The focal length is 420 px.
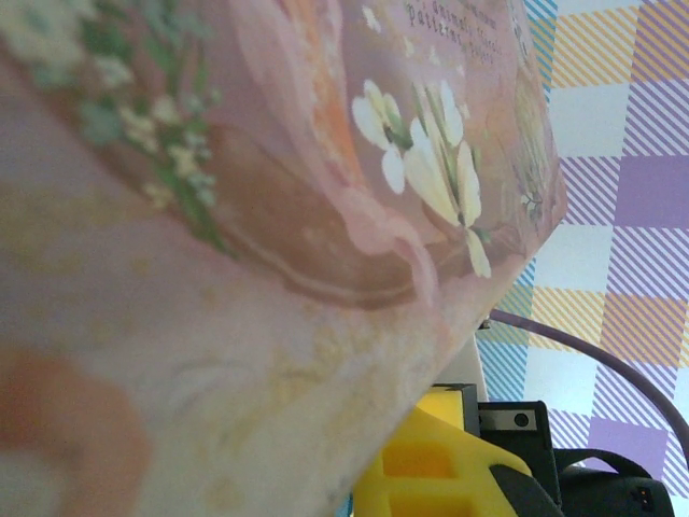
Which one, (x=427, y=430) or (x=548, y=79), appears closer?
(x=427, y=430)

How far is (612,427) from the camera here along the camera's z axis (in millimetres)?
573

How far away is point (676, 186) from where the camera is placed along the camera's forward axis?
51.2cm

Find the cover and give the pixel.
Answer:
(268,217)

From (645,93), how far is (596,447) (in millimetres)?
471

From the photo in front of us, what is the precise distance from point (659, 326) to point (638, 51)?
13.56 inches

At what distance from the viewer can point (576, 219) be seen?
56.0cm

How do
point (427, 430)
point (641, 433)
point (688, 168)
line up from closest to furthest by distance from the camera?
point (427, 430) < point (688, 168) < point (641, 433)

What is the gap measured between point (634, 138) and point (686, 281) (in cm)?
18.9

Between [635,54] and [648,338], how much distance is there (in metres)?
0.357

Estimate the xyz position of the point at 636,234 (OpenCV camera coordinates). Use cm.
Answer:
(38.1, -3.3, 53.4)

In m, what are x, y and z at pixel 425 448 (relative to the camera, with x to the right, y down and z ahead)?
(0.014, 0.031, 0.069)

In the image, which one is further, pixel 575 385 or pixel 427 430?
pixel 575 385

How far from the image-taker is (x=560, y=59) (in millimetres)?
544

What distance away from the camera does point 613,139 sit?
532 millimetres

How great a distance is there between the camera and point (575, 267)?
1.861 ft

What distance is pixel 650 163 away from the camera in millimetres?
519

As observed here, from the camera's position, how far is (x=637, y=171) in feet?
1.723
